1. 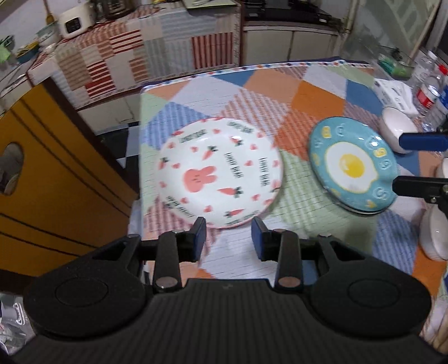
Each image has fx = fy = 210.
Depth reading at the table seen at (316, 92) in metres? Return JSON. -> {"result_m": 0.466}
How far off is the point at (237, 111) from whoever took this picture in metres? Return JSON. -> {"result_m": 0.429}
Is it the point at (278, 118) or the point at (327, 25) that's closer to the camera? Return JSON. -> {"result": "point at (278, 118)"}
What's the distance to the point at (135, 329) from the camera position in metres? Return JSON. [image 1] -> {"result_m": 0.039}
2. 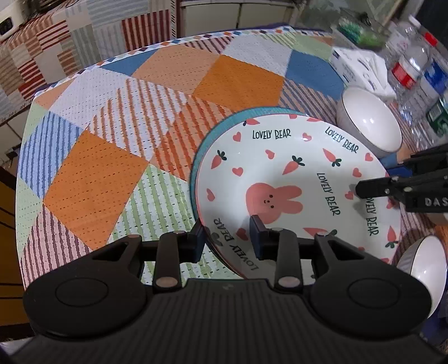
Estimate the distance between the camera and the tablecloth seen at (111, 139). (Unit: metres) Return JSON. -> {"result_m": 0.251}
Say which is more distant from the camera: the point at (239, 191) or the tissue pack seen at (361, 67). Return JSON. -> {"result": "tissue pack seen at (361, 67)"}
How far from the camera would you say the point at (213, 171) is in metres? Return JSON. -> {"result_m": 0.179}
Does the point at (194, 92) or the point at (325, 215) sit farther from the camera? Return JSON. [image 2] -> {"result": "point at (194, 92)"}
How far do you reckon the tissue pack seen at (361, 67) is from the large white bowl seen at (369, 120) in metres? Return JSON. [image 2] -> {"result_m": 0.126}
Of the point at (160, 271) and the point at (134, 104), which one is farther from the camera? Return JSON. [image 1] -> {"result": "point at (134, 104)"}
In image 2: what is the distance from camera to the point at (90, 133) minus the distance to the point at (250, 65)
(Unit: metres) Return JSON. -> {"result_m": -0.088}
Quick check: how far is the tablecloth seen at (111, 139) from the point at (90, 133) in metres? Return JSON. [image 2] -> {"result_m": 0.042}
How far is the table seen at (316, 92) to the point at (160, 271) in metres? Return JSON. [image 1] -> {"result_m": 0.529}
